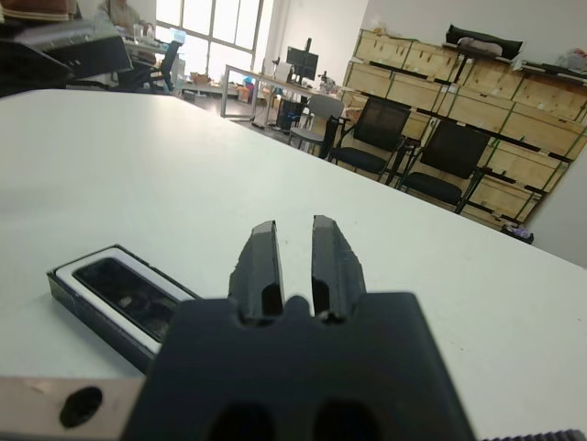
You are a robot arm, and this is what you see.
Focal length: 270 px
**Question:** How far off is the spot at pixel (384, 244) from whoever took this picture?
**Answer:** 1.2 feet

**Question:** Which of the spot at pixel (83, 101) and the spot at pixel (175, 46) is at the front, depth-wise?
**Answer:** The spot at pixel (83, 101)

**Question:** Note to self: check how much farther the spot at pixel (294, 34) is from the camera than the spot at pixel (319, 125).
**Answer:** 3.2 feet

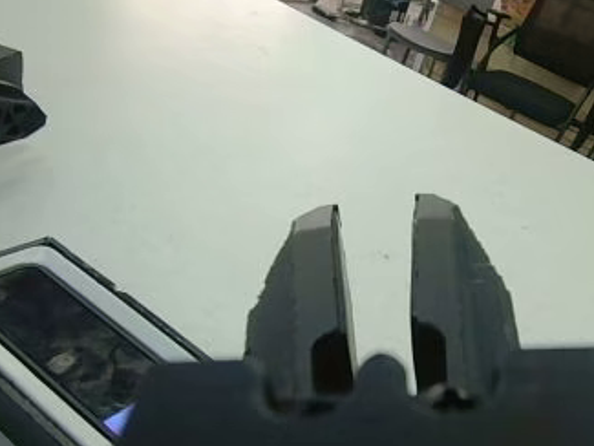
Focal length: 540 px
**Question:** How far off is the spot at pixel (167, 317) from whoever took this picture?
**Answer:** 0.8 feet

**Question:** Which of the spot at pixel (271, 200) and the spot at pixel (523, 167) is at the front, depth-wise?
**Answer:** The spot at pixel (271, 200)

